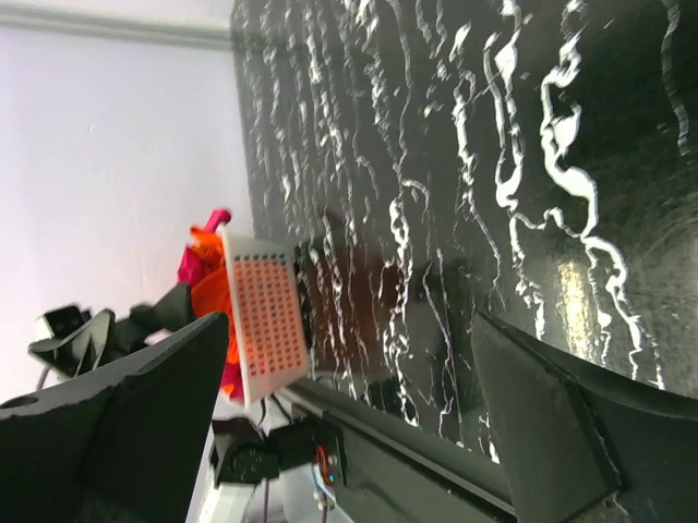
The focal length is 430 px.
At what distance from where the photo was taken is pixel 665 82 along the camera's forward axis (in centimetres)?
17.5

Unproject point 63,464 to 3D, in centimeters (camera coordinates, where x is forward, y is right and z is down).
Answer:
(6.6, -4.5, 3.1)

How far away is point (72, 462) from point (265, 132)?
709mm

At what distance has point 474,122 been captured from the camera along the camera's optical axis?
0.277 m

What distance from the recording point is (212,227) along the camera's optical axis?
2.139ft

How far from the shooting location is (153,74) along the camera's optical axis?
0.850 meters

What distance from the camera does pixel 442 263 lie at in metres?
0.324

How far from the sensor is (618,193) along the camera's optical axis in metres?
0.197

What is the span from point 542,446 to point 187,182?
0.882 metres

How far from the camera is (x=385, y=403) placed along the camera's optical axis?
1.413 ft

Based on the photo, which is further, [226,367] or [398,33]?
[226,367]

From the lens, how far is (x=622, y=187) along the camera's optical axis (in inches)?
7.71

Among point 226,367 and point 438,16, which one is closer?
point 438,16

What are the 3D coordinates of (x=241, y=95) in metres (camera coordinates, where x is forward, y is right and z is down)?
(0.846, -0.223, -0.341)

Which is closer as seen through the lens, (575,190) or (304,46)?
(575,190)

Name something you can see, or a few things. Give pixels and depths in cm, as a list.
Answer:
- basket (263, 316): 58.5 cm

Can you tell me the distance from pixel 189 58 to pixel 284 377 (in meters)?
0.702

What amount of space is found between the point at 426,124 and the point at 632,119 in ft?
0.513
